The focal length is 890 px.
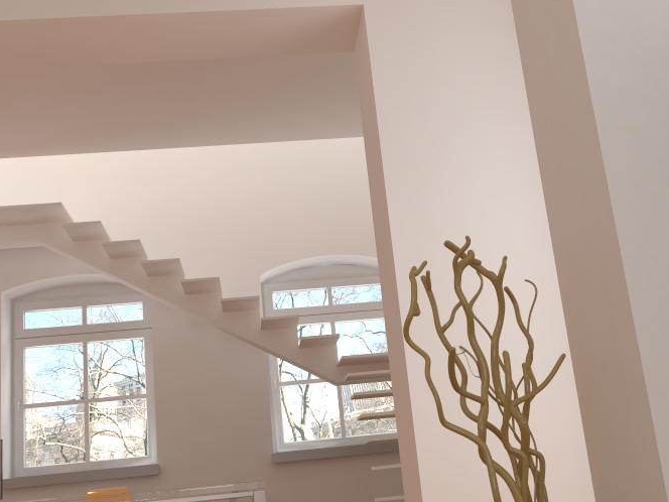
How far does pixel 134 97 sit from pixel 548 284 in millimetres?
3342

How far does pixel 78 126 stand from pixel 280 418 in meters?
3.24

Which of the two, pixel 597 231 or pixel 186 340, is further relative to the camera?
pixel 186 340

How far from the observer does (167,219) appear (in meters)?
8.24

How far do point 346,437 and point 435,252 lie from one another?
14.2ft

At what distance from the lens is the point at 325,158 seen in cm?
852

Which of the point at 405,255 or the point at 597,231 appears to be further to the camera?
the point at 405,255

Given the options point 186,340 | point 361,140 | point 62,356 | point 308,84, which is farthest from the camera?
point 62,356

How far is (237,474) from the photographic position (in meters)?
7.68

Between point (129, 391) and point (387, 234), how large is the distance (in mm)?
6296

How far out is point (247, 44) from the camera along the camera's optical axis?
4820 mm

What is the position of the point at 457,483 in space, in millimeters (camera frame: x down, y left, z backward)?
(1020, -542, -3932)

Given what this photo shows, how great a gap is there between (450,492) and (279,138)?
390 cm

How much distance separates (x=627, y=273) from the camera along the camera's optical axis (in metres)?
1.65

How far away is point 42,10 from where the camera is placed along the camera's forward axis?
438 centimetres

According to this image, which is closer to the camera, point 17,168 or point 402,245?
point 402,245

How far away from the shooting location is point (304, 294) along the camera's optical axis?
33.8ft

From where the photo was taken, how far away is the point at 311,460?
7.76 meters

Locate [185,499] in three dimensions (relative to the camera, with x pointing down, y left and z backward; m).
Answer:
(1.57, 0.94, -5.68)

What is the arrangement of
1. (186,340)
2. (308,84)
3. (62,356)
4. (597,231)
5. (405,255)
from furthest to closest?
(62,356) → (186,340) → (308,84) → (405,255) → (597,231)

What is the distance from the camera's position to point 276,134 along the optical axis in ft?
23.2

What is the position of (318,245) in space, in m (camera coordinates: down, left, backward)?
(-0.05, 0.14, -8.29)

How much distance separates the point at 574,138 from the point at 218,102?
4.82 metres
